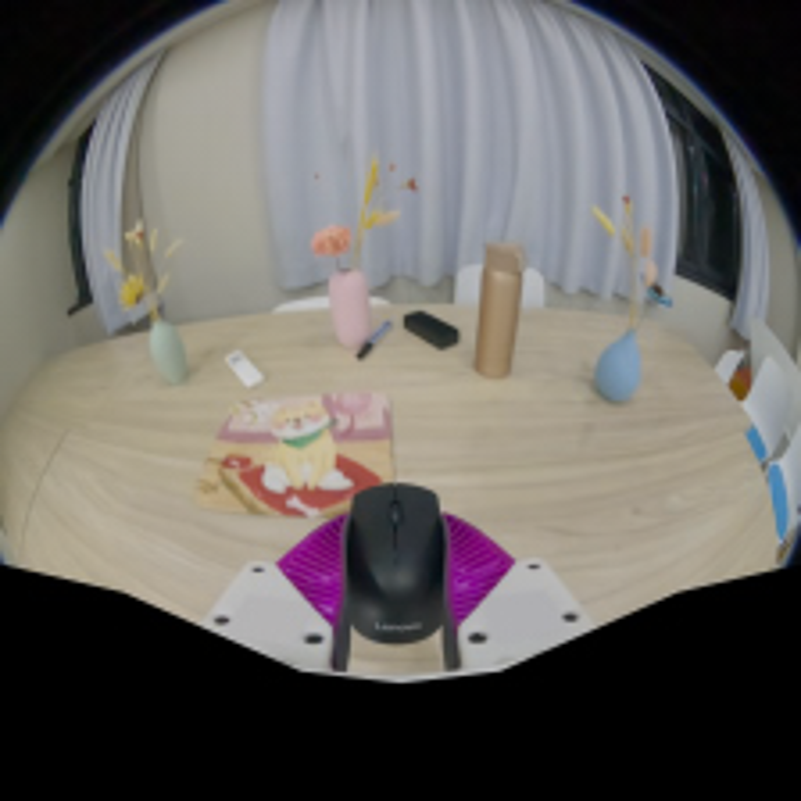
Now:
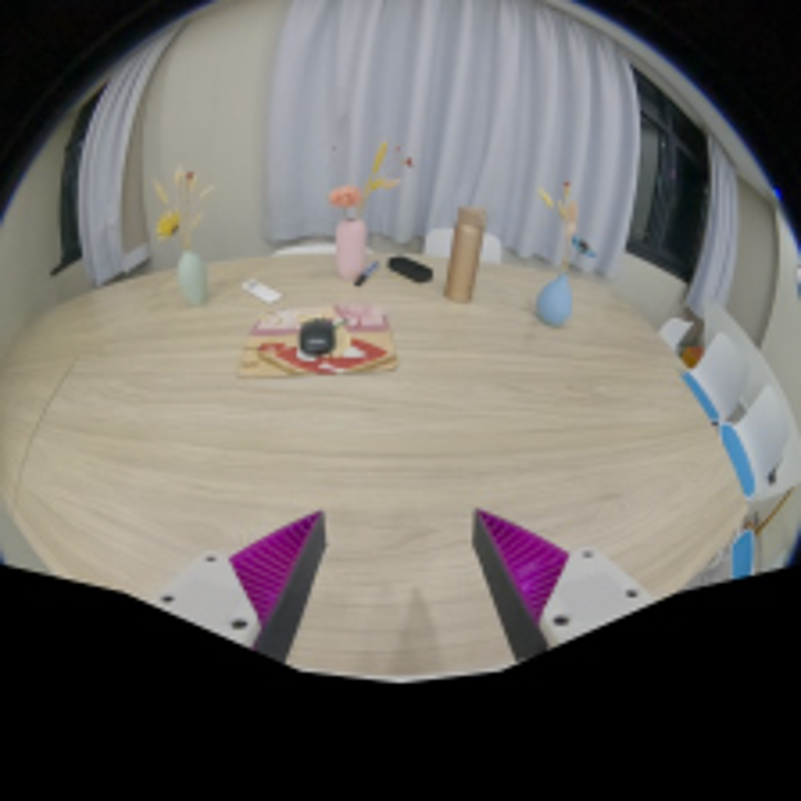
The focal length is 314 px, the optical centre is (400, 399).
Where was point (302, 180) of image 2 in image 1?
[309, 217]
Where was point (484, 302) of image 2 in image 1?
[526, 373]
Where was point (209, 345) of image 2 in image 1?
[175, 448]
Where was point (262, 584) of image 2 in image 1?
on the gripper
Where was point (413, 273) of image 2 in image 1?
[433, 336]
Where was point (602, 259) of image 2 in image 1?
[652, 286]
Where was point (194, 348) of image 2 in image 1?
[161, 450]
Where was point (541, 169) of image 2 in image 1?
[581, 185]
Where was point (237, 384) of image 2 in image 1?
[193, 516]
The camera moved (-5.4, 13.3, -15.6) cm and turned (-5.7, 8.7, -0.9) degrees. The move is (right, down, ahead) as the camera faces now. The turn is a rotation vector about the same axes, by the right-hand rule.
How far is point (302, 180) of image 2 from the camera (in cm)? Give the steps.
Match in image 1: (309, 217)
Lens distortion: too large to triangulate
Depth: about 96.1 cm
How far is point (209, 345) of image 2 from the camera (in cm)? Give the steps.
Match in image 1: (175, 448)
Lens distortion: too large to triangulate
Depth: about 48.7 cm
